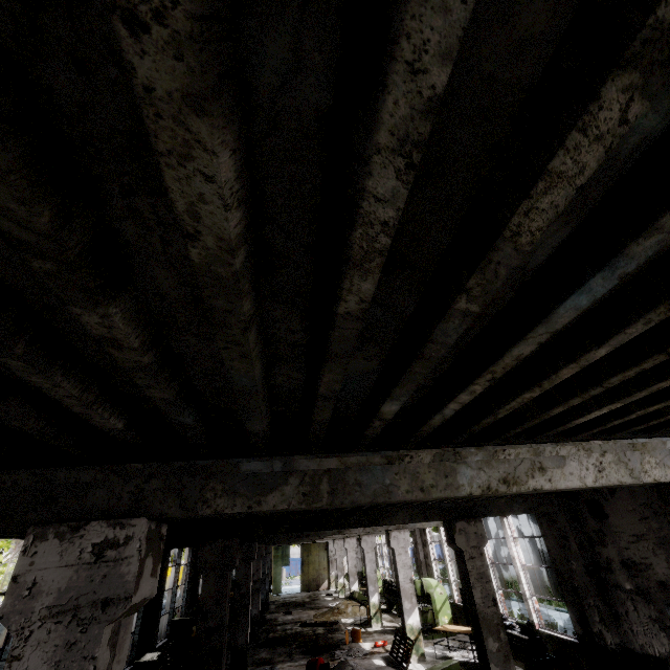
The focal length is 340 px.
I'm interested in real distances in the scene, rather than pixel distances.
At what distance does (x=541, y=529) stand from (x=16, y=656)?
39.0 ft

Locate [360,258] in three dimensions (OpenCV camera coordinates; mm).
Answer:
(91, -273, 1188)

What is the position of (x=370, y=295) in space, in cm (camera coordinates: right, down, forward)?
(14, -16, 138)

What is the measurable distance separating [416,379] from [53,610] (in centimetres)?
291

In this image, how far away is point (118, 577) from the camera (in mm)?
2414

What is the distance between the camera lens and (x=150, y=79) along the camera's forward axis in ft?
2.30

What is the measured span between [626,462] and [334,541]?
98.3 ft

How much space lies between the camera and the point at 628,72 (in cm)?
76

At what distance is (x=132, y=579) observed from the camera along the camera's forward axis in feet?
7.93

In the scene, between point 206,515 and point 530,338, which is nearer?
point 530,338

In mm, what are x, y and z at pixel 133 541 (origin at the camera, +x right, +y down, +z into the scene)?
(-1525, 1565, 2535)

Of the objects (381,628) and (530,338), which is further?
(381,628)

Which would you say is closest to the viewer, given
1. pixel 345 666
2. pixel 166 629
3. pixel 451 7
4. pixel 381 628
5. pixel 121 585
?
pixel 451 7

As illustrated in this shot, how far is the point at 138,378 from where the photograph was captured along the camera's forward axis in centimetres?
184

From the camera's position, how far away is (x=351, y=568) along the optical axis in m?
22.6

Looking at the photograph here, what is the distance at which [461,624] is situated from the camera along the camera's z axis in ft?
47.4

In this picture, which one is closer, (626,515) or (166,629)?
(626,515)

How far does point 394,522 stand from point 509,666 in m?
3.43

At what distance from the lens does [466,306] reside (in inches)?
58.7

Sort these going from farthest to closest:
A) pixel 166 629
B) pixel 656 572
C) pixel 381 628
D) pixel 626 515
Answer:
pixel 381 628 → pixel 166 629 → pixel 626 515 → pixel 656 572

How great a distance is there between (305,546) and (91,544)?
3668 cm

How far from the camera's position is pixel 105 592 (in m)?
2.36

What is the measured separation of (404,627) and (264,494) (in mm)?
13254
